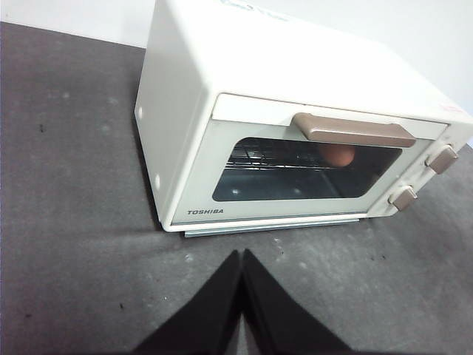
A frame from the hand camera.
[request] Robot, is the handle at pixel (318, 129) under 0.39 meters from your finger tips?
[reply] Yep
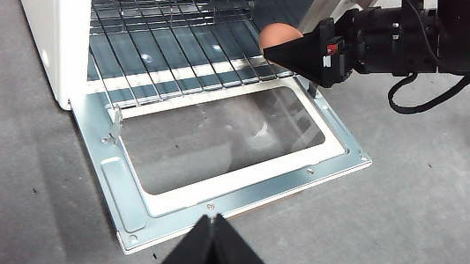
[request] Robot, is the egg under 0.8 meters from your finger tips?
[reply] Yep
